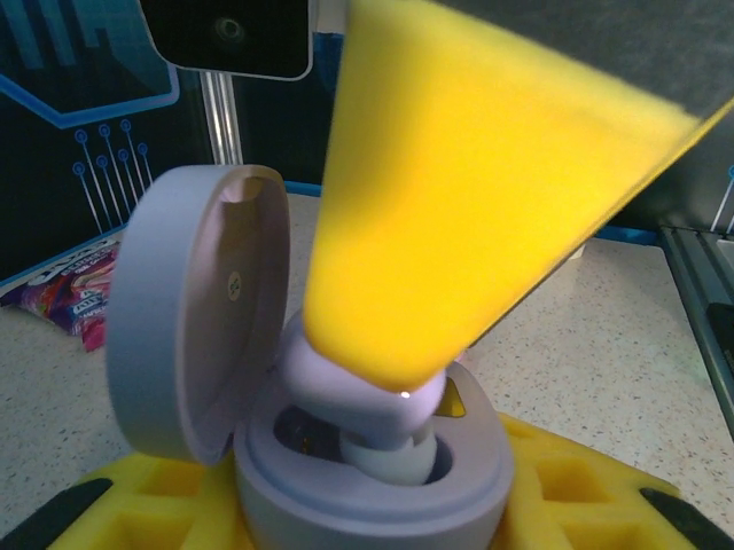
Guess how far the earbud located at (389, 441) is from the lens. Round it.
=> Somewhere near 5 centimeters.
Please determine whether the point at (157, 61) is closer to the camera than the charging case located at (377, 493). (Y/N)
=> N
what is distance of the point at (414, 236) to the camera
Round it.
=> Estimated at 4 centimeters.
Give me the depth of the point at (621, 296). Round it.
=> About 47 centimeters.
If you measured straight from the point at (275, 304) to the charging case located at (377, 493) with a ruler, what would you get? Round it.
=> approx 5 centimeters
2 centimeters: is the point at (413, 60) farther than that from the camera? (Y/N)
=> Y
